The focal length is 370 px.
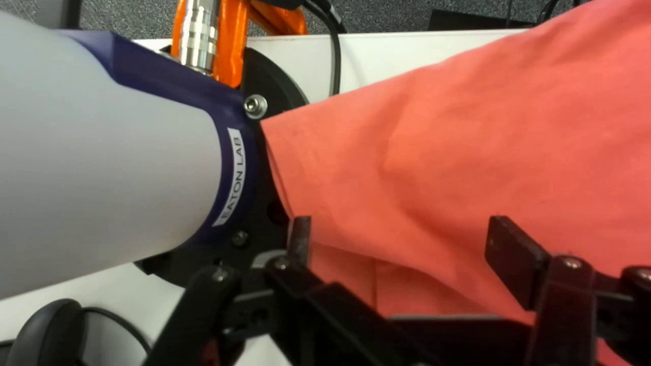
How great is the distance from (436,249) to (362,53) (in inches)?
4.60

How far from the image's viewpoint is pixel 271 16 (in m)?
0.234

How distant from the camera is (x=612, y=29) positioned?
0.174m

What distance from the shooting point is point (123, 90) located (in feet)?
0.415

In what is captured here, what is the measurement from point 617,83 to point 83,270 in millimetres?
242

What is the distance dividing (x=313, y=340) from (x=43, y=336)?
24.4 cm

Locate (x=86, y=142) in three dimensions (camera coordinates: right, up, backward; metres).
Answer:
(-0.072, 0.012, -0.111)

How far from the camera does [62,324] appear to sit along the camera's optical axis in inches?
10.28

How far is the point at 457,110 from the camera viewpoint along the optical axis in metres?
0.189

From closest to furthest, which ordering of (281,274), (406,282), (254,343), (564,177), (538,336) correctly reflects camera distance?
1. (538,336)
2. (281,274)
3. (564,177)
4. (406,282)
5. (254,343)

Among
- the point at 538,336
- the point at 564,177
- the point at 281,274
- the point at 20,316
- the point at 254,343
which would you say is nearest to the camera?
the point at 538,336

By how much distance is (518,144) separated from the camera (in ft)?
0.602

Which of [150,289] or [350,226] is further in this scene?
[150,289]

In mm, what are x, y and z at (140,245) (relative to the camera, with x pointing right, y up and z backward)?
(-76, -25, -153)

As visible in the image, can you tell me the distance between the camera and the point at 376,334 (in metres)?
0.081

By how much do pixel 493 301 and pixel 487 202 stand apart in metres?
0.047

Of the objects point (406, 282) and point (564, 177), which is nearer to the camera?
point (564, 177)

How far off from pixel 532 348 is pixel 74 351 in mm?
313

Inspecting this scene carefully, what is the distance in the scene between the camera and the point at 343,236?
187mm

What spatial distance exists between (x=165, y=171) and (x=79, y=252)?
39 millimetres

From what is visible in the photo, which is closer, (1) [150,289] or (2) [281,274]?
(2) [281,274]

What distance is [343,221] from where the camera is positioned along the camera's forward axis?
18.8 centimetres

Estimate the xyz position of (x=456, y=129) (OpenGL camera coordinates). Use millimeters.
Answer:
(65, 27, -188)
